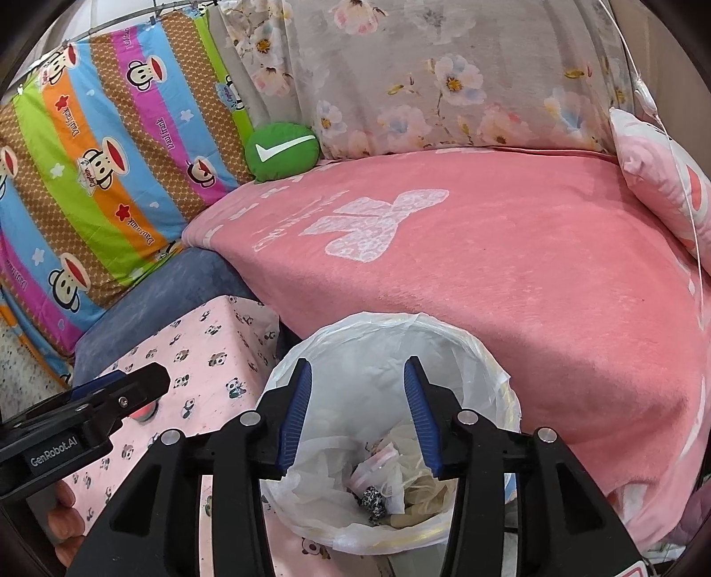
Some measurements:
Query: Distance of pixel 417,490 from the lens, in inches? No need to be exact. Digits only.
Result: 11
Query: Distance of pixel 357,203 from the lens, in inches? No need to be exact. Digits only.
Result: 23
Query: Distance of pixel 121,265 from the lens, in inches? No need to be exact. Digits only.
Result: 31
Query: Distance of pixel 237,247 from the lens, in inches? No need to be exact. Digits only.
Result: 25
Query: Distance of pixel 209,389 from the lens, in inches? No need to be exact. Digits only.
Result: 13
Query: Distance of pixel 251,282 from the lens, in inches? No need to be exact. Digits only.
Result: 27
